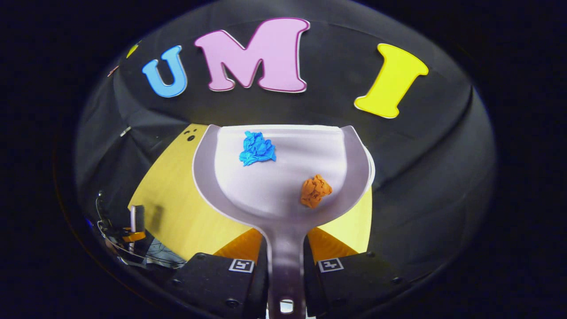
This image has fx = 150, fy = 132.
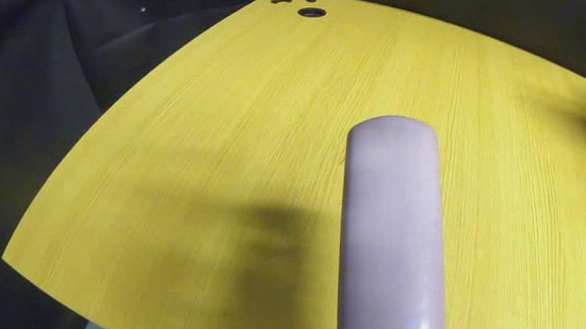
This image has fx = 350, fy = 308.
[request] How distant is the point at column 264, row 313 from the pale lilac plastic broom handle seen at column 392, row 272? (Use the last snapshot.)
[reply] approx. 7.0 inches
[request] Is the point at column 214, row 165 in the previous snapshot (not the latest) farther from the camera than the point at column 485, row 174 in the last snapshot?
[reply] no
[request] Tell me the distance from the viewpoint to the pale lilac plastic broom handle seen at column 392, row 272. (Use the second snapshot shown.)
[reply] approx. 3.9 inches
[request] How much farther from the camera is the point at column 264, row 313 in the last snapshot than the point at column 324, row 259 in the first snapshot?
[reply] 7.1 inches
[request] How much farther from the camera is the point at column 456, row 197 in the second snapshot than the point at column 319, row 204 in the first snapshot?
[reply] 6.6 inches
